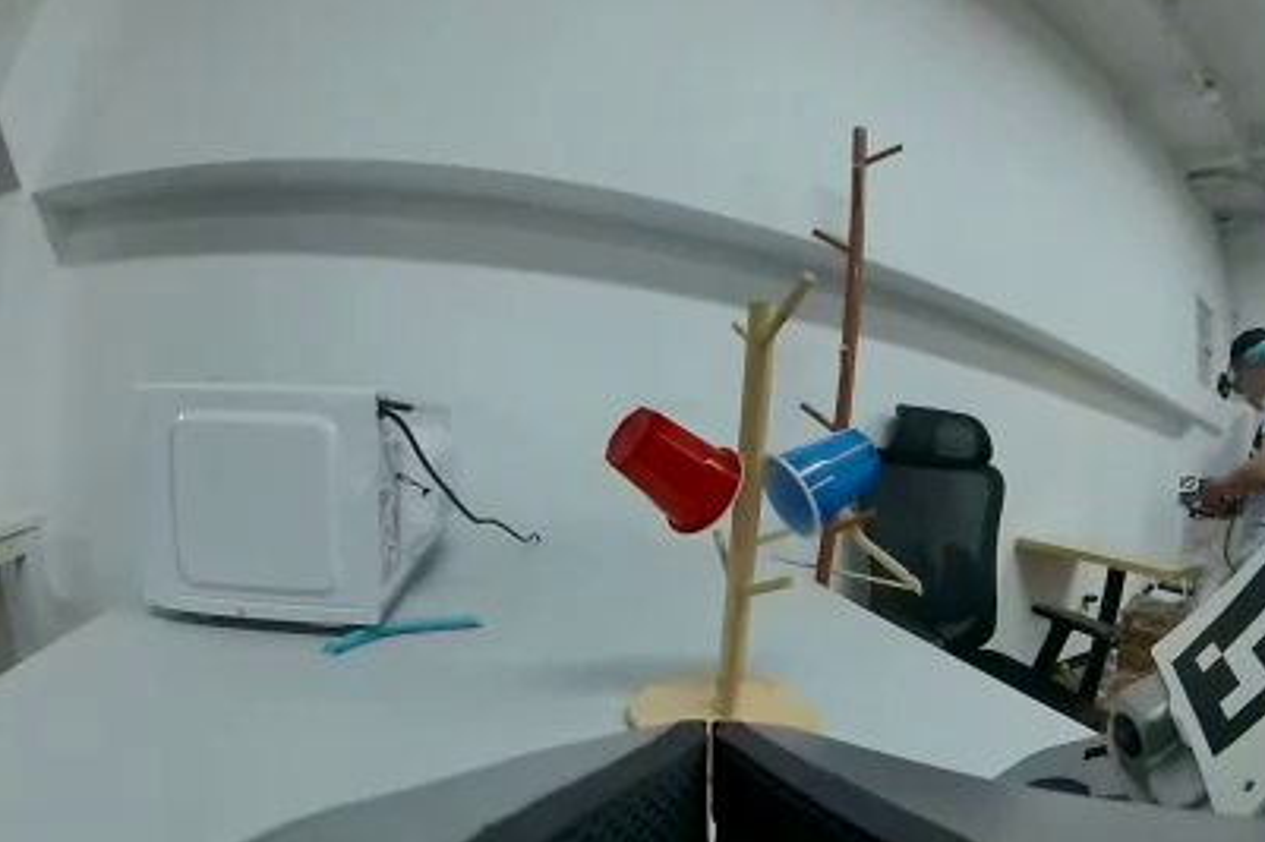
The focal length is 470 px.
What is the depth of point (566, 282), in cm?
101.5
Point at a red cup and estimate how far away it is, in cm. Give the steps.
Location: (686, 474)
Edges: (628, 415), (724, 511)
Apparent span = sqrt((724 - 628)^2 + (511 - 415)^2) = 136 px
Actual span: about 9.2 cm
Depth = focal length * actual span / apparent span = 470 * 9.2 / 136 = 31.8 cm
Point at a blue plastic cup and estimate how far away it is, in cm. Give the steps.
Location: (812, 480)
Edges: (810, 442), (837, 516)
Apparent span = sqrt((837 - 810)^2 + (516 - 442)^2) = 79 px
Actual span: about 5.8 cm
Depth = focal length * actual span / apparent span = 470 * 5.8 / 79 = 34.5 cm
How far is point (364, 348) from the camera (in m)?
0.876
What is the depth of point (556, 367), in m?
1.030
